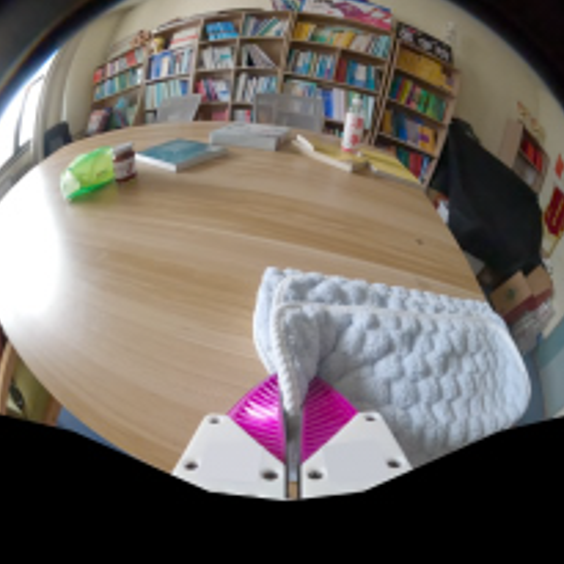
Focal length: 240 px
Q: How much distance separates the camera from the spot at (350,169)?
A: From the viewpoint of this photo, the spot at (350,169) is 0.582 m away.
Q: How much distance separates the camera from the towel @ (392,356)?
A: From the viewpoint of this photo, the towel @ (392,356) is 0.181 m away.
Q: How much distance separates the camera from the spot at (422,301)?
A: From the viewpoint of this photo, the spot at (422,301) is 0.246 m away.
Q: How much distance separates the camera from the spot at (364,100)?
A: From the viewpoint of this photo, the spot at (364,100) is 1.420 m away.
